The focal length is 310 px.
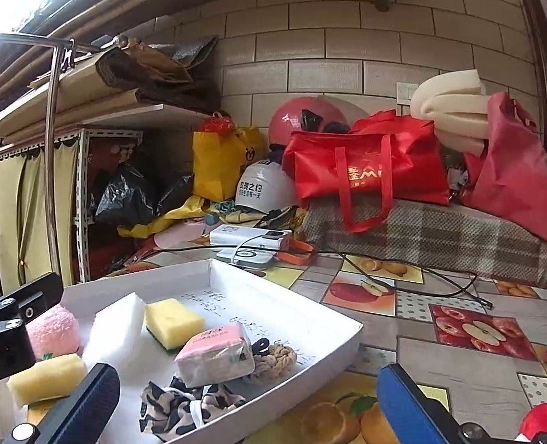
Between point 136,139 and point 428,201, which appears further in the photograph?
point 136,139

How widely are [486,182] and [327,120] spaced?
462 millimetres

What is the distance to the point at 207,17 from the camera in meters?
1.142

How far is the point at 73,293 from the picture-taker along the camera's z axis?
291 mm

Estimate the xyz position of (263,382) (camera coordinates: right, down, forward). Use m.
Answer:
(-0.006, 0.122, 0.213)

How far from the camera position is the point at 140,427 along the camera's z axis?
15.0 centimetres

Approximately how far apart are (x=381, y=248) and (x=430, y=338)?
40.2cm

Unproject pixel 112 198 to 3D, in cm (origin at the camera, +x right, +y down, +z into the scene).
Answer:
(-53.4, -9.5, 93.5)

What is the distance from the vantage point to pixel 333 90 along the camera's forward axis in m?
1.022

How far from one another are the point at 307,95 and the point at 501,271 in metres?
0.840

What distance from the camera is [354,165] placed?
27.60 inches

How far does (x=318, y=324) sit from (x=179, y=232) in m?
0.740

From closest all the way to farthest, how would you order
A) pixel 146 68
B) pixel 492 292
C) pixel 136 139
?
pixel 492 292, pixel 146 68, pixel 136 139

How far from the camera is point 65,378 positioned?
150 millimetres

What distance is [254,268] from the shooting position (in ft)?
1.728

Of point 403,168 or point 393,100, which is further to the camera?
point 393,100

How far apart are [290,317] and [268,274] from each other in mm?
187

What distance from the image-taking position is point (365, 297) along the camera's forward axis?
42.7 centimetres

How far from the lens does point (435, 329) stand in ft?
1.106

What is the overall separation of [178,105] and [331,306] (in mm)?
765

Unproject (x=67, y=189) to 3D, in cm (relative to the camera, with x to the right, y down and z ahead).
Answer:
(-71.4, -14.4, 90.6)

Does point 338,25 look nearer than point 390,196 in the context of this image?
No

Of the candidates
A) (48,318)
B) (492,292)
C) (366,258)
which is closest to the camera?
(48,318)
